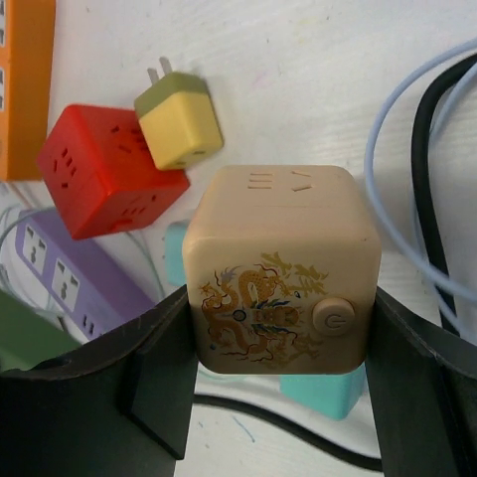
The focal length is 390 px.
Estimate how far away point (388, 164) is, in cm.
18.4
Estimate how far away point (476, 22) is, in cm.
15.4
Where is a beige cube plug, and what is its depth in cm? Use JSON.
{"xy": [281, 243], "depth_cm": 10.2}
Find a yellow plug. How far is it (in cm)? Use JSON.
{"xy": [175, 111], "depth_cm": 21.5}
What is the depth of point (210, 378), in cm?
27.9
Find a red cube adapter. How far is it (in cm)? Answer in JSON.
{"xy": [106, 186], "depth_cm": 20.9}
